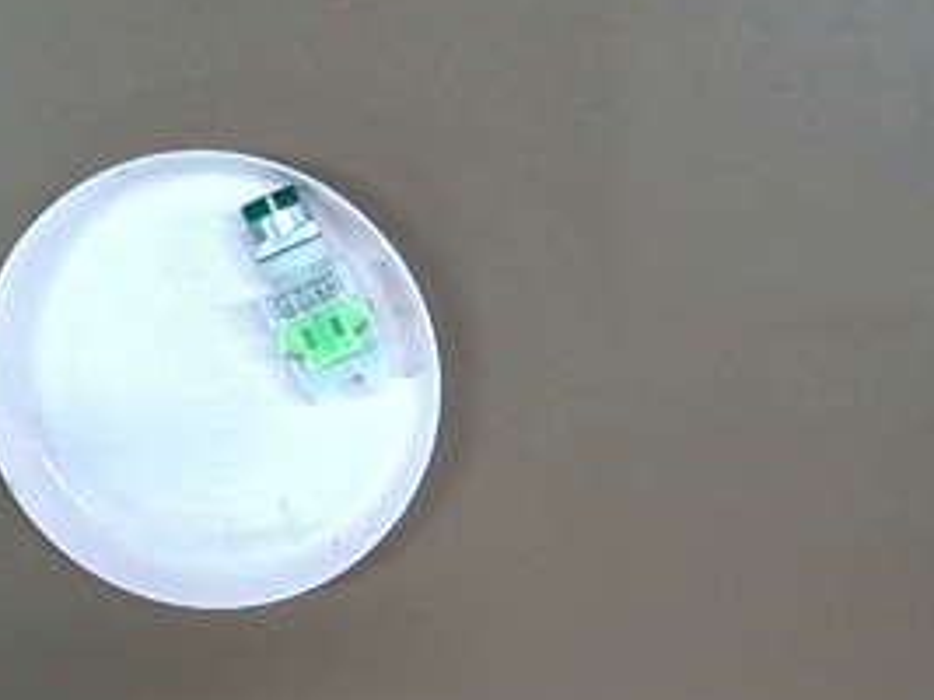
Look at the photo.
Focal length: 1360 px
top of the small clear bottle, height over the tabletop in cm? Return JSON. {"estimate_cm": 3.2}
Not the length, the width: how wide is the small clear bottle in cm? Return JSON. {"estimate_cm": 3.8}
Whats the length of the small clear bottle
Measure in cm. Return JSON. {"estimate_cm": 8.4}
